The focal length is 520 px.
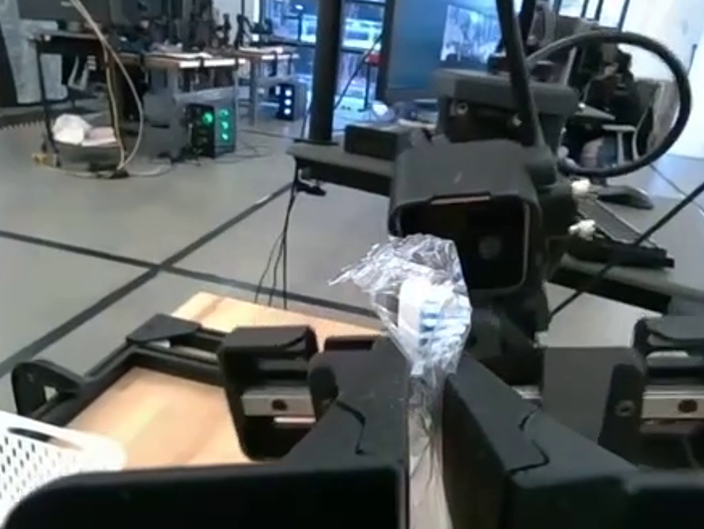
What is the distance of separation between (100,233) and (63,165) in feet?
4.661

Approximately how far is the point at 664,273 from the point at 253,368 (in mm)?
772

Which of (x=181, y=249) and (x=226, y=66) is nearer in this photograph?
(x=181, y=249)

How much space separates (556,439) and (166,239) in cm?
303.8

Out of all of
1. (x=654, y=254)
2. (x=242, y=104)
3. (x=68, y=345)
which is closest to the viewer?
(x=654, y=254)

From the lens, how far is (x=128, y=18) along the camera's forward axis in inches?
160.59

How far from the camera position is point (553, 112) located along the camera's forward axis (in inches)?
8.77

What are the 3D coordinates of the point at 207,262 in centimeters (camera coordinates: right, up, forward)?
(-74.2, 1.2, 270.9)

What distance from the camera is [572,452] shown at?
0.061m

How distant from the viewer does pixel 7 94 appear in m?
4.970

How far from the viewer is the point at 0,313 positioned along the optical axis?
6.954 ft

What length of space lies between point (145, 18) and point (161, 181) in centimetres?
143.5

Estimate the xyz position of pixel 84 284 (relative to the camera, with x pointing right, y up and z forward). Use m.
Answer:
(-1.206, -0.092, 2.392)

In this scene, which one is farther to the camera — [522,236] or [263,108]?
[263,108]

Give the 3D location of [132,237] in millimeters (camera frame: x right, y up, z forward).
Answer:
(-1196, 145, 2895)

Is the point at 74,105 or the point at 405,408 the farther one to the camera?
the point at 74,105

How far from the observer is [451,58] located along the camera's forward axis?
85.0 centimetres

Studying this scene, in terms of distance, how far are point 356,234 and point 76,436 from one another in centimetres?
280.9

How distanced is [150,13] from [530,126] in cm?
478.8

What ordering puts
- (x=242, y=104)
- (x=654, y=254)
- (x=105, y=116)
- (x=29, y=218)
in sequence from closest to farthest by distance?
(x=654, y=254) → (x=29, y=218) → (x=105, y=116) → (x=242, y=104)

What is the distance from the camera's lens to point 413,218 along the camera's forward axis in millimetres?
170

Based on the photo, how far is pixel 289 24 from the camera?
500.7cm

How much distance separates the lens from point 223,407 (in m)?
0.521
